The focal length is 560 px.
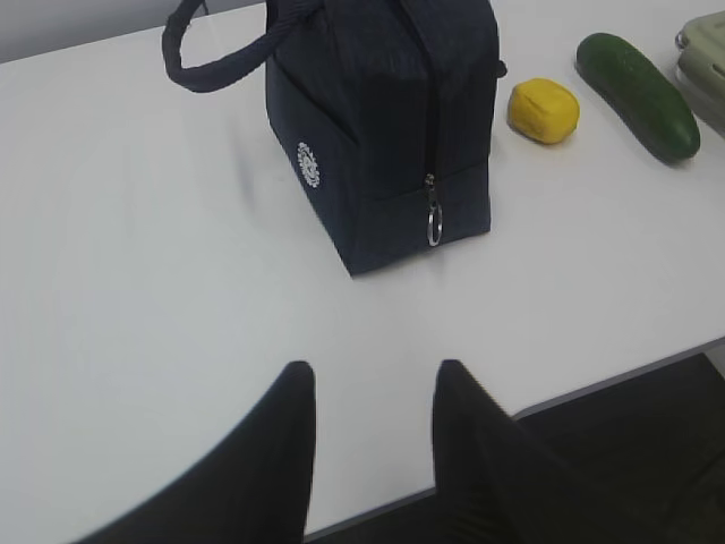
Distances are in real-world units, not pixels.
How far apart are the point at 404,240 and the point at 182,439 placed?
0.216 metres

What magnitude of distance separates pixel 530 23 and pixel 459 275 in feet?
1.166

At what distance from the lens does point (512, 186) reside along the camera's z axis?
49.9cm

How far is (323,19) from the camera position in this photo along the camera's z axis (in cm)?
34.6

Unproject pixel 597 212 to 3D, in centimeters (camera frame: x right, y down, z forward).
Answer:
(19.9, -3.5, 47.5)

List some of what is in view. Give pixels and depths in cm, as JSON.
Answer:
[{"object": "bag", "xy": [385, 126], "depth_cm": 35.2}]

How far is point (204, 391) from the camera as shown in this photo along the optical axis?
1.331ft

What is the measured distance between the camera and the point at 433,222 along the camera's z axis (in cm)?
43.1

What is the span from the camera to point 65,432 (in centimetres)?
39.5

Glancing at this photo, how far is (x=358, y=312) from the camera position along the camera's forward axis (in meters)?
0.435

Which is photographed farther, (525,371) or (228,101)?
(228,101)

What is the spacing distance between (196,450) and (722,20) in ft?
1.953

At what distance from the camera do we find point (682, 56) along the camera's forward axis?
0.536 meters

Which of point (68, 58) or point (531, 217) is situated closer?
point (531, 217)

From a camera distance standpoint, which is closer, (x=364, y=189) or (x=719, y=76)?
(x=364, y=189)

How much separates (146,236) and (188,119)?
153 millimetres

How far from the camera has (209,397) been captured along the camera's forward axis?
0.403 metres

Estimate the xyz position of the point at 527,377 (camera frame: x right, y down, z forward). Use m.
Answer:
(0.116, 0.088, 0.395)
